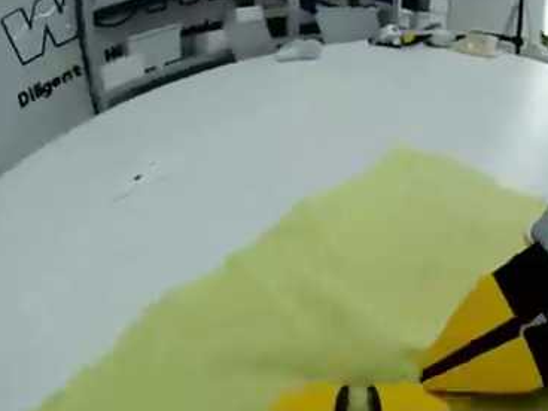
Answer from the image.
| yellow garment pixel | <307, 289> |
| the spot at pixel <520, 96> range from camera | 465 mm |
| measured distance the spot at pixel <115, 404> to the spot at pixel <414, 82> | 624 mm |
